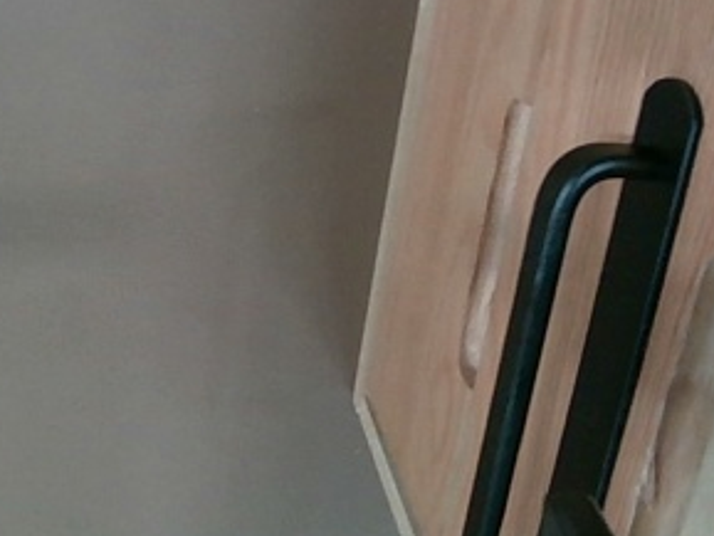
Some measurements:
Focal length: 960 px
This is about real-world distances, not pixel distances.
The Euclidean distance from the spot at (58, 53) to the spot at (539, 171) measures 26 cm.
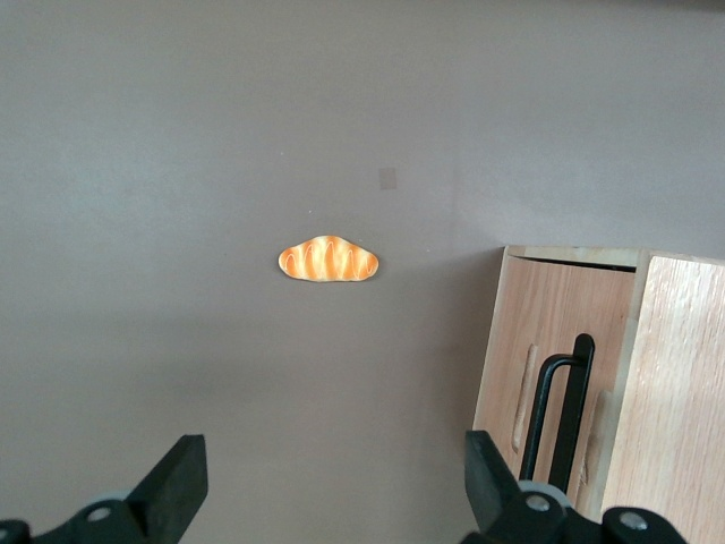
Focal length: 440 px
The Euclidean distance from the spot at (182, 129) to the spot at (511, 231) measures 48 cm.
